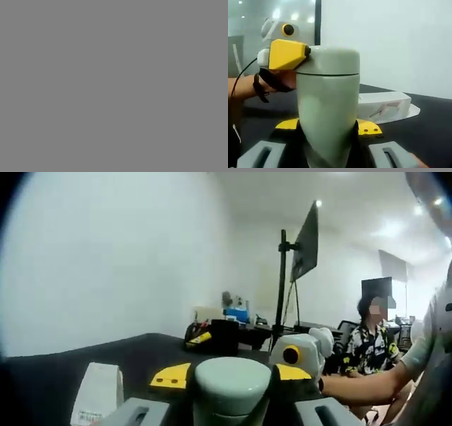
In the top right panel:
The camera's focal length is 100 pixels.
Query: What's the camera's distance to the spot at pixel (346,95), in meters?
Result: approx. 0.07 meters
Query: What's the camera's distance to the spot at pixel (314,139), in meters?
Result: approx. 0.08 meters
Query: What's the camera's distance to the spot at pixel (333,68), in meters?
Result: approx. 0.07 meters
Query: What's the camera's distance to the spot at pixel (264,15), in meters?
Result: approx. 0.52 meters
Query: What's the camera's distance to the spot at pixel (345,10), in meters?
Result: approx. 0.66 meters
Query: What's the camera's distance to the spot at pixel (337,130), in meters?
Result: approx. 0.08 meters
